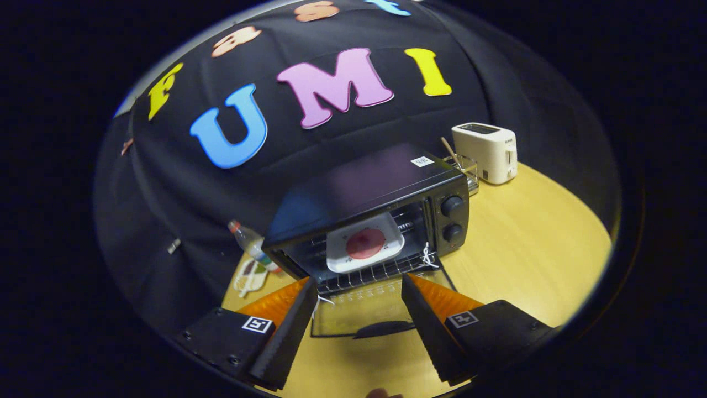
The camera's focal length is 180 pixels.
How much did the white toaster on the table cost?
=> I can't tell the toaster's price from the photo.
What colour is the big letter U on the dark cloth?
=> The letter U is blue.
How far off is the toaster oven near column 381, row 204 from whoever took this picture? A rough figure will do. Write numbers in words.
=> twenty-three centimetres
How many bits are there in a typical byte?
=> Eight bits
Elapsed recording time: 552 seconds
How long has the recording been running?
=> The recording has been running for 552 seconds.
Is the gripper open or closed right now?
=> The gripper is open, with a clear gap between its two fingers.
